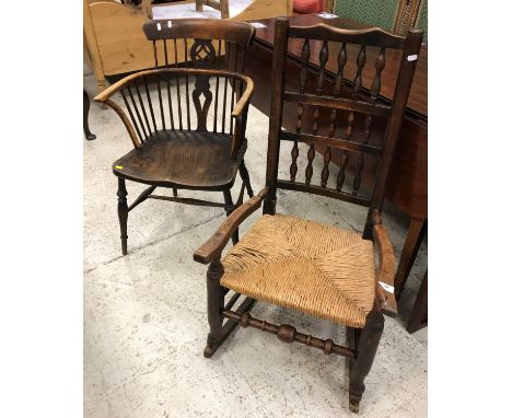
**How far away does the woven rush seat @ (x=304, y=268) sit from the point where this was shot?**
1.63 meters

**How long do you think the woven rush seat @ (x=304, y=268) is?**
0.46 meters

